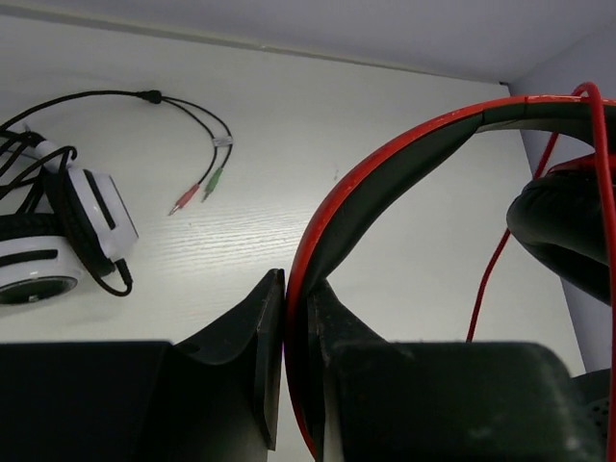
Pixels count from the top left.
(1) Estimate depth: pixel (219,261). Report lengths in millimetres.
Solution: 442
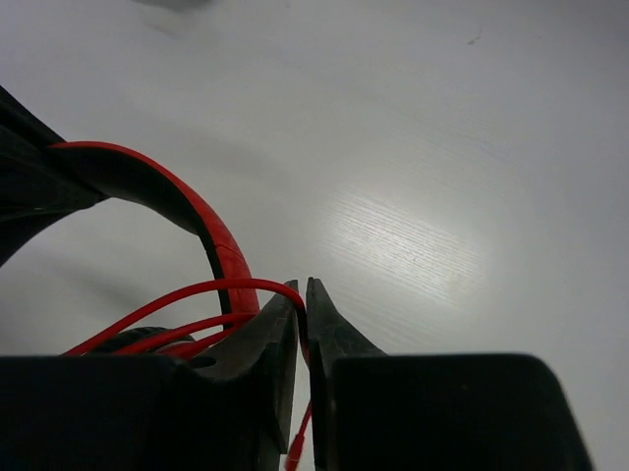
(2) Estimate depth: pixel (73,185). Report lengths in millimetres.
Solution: 181
